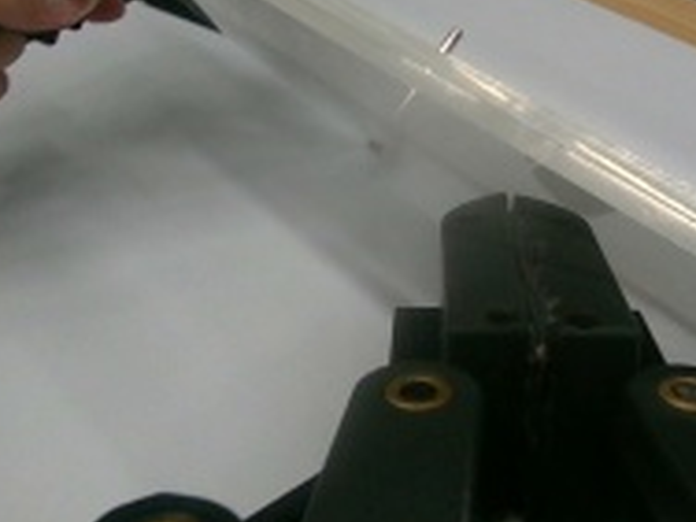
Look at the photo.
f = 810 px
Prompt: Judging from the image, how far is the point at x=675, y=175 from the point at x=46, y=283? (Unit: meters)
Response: Estimated: 0.287 meters.

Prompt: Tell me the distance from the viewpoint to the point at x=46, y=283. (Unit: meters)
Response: I'd say 0.359 meters.

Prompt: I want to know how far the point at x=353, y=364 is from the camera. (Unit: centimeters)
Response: Maybe 30.9 centimeters.

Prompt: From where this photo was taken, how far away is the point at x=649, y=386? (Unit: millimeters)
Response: Depth: 72 millimeters.

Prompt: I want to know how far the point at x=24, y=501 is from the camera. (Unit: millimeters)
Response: About 287 millimeters.

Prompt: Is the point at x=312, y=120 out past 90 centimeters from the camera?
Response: No

